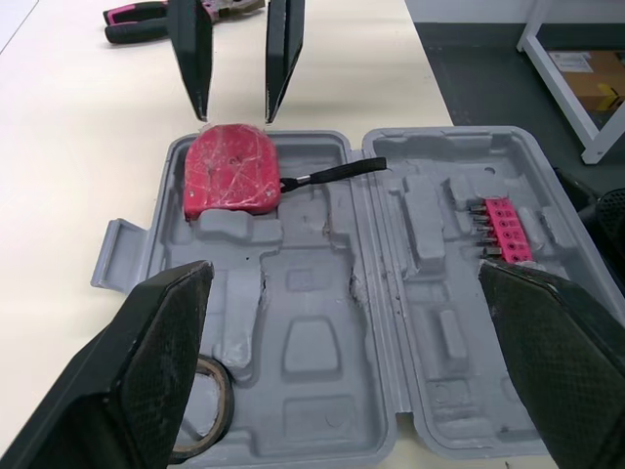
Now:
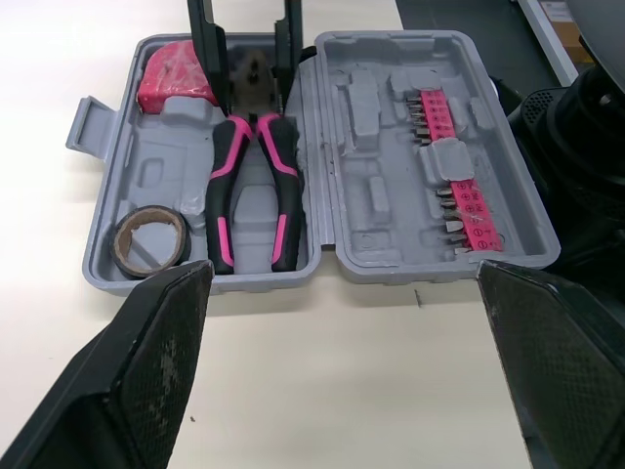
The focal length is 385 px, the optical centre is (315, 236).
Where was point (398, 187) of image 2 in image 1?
[472, 321]
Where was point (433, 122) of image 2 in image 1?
[504, 240]
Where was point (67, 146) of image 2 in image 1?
[92, 283]
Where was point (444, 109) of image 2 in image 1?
[515, 223]
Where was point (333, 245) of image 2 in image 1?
[410, 414]
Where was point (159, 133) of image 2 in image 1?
[194, 251]
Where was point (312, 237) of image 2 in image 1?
[384, 401]
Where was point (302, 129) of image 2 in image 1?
[358, 252]
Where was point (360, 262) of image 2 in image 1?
[446, 440]
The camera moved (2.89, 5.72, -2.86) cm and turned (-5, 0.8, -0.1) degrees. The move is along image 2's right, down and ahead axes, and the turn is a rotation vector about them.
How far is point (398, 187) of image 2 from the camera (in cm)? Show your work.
Same point in image 1: (472, 321)
Lens distortion: small
With the camera's turn undone = (472, 321) rotated by (5, -0.8, 0.1) degrees = (463, 286)
Disparity in y = 286 - 187 = 99 px
Pixels from centre = 286 - 236 = 50 px
Depth = (focal length * move down - pixels from centre * move ahead) / disparity = (385 * 5.72 - 50 * (-2.86)) / 99 = (2202.2 - (-143)) / 99 = 2345.2 / 99 = 23.7 cm
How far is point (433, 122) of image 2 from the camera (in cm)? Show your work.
Same point in image 1: (504, 240)
Lens distortion: small
With the camera's turn undone = (504, 240) rotated by (5, -0.8, 0.1) degrees = (498, 207)
Disparity in y = 207 - 122 = 85 px
Pixels from centre = 207 - 236 = -29 px
Depth = (focal length * move down - pixels from centre * move ahead) / disparity = (385 * 5.72 - (-29) * (-2.86)) / 85 = (2202.2 - 82.94) / 85 = 2119.26 / 85 = 24.9 cm
